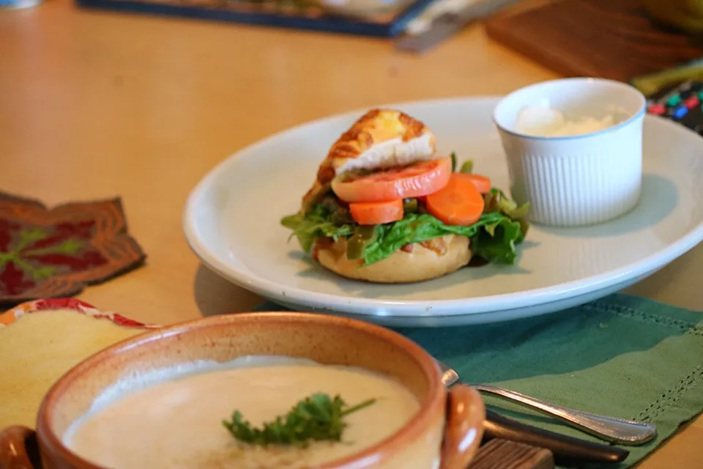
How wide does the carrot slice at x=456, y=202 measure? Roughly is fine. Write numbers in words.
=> three centimetres
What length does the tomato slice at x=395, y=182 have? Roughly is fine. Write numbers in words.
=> six centimetres
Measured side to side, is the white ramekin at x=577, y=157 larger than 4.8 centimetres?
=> yes
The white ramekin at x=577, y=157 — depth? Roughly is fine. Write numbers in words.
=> seventy-three centimetres
